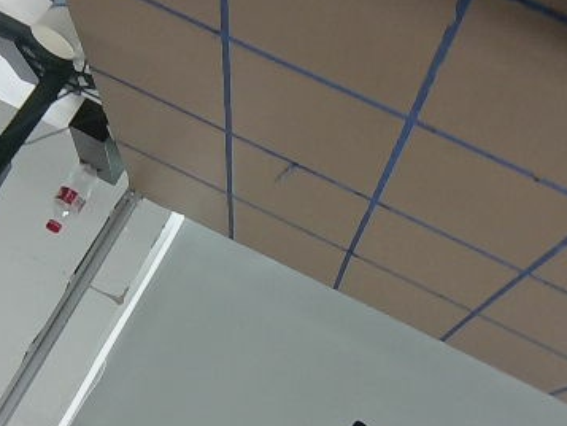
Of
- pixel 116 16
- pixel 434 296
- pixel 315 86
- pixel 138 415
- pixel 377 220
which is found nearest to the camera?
pixel 315 86

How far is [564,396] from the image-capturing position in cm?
144.6

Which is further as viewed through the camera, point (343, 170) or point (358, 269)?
point (358, 269)

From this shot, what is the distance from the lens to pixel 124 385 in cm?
253.1

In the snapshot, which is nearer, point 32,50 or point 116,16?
point 116,16

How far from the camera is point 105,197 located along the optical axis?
1669mm

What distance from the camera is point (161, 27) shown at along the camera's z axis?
0.93 meters

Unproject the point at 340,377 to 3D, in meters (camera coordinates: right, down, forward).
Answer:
(0.198, 0.570, 2.536)

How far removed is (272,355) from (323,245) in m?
1.31

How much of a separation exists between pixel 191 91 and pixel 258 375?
166.7 cm

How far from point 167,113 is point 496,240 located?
52.1 cm

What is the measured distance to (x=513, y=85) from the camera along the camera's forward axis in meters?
0.72

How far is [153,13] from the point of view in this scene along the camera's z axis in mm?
910

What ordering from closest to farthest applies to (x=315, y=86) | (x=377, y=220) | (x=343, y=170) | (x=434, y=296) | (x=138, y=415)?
1. (x=315, y=86)
2. (x=343, y=170)
3. (x=377, y=220)
4. (x=434, y=296)
5. (x=138, y=415)

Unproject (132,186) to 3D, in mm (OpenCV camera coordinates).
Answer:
(-314, -54, 1538)

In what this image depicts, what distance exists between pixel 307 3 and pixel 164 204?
0.85m

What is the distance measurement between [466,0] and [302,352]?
2.02 metres

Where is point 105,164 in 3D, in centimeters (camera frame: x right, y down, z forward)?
(-36.5, -9.9, 151.9)

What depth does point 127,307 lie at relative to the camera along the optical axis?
2617 mm

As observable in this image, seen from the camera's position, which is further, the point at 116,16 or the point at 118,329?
the point at 118,329

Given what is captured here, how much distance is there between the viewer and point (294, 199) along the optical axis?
1.21 m

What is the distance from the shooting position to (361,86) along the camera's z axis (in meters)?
0.84

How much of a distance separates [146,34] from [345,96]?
0.905ft
